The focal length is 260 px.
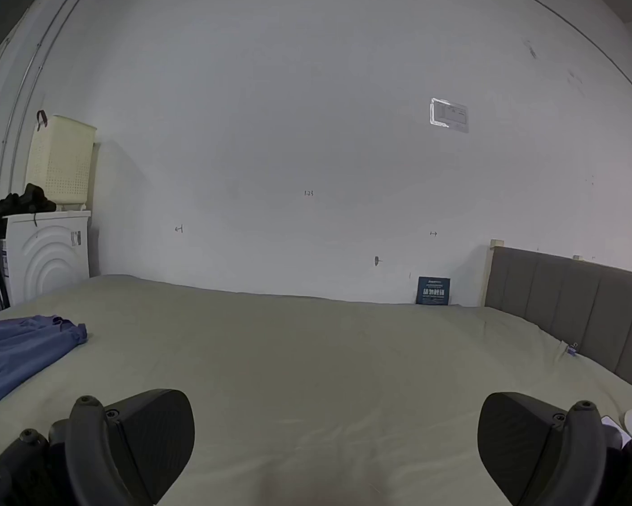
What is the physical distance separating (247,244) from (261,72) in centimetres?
88.6

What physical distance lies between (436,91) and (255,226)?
3.781 ft

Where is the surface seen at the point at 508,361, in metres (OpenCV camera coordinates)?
(0.506, 0.285, 0.505)

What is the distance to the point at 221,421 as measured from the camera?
338 millimetres

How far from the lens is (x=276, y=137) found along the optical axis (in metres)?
1.128

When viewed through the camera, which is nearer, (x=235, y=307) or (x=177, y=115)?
(x=235, y=307)

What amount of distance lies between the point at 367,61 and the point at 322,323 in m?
1.269

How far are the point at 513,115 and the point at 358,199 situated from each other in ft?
3.604

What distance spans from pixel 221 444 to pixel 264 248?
0.943m

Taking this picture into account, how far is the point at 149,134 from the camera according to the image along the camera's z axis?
1138 millimetres

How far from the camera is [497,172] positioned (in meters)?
1.095

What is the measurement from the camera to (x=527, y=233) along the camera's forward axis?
1114 millimetres

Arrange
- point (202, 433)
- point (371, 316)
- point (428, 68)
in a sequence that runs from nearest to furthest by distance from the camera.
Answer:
point (202, 433) → point (371, 316) → point (428, 68)

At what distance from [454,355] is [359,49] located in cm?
144.2

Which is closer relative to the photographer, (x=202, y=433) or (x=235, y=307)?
(x=202, y=433)

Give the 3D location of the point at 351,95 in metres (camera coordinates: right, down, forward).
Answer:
(0.156, -0.774, 1.094)

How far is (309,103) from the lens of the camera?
43.54 inches

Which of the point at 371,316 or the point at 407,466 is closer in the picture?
the point at 407,466

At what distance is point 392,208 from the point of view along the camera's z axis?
3.758ft

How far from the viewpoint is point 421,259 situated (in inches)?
45.81

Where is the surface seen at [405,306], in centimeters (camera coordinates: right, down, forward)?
(39.7, 23.8, 107.6)

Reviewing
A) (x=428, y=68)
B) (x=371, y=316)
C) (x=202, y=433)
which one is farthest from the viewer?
(x=428, y=68)

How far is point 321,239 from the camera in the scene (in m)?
1.167
